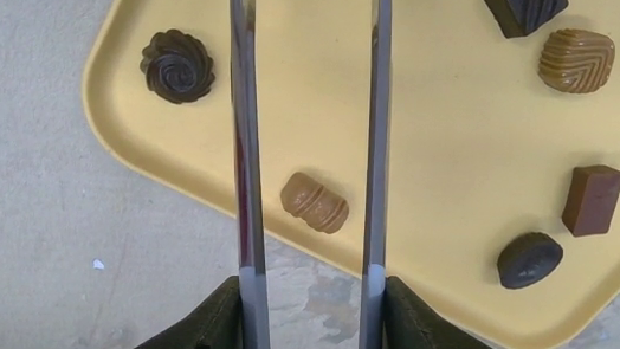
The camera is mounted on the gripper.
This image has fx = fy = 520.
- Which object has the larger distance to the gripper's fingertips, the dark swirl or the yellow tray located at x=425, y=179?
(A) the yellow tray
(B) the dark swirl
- A
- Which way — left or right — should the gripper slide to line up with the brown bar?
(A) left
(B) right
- B
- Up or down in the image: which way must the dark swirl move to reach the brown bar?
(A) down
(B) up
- A
